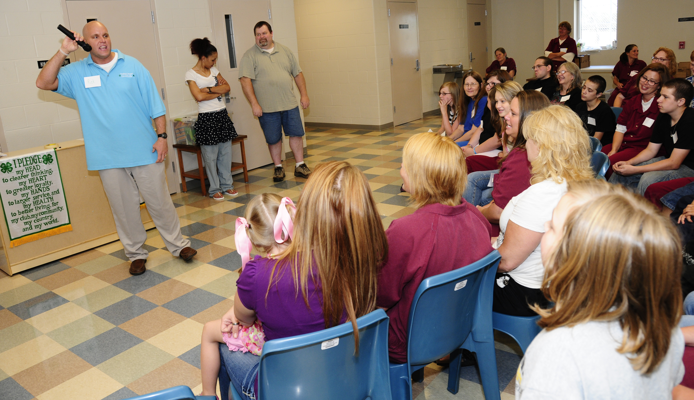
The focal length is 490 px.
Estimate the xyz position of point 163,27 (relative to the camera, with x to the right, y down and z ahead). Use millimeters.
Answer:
(-1936, -1818, 5164)

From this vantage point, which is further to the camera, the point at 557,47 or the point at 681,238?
the point at 557,47

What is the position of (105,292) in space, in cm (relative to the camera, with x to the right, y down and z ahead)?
(-161, 62, 328)

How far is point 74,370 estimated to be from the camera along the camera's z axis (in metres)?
2.45

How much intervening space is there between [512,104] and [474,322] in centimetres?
145

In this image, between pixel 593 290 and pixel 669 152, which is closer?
pixel 593 290

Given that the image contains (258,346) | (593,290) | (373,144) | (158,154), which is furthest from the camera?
(373,144)

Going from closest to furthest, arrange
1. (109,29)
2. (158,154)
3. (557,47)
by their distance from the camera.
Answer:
(158,154), (109,29), (557,47)

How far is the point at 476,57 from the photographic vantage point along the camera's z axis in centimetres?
1162

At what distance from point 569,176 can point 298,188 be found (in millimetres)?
3735

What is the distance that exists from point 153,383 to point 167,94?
3.73 metres

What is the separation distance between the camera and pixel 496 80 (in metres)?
4.45

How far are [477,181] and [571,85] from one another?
2032 millimetres

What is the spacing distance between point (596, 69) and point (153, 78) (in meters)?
9.14

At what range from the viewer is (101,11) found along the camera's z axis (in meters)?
4.61

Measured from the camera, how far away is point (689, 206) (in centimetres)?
252

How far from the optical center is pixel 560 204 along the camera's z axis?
1052 millimetres

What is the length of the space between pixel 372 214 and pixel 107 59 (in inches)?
103

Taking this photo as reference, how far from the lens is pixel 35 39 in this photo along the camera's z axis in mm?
4176

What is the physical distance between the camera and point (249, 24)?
6066 mm

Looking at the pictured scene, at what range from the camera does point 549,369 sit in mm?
906

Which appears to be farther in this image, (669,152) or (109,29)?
(109,29)

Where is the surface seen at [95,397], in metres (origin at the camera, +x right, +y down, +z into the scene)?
(-1.15, 0.90, 2.24)
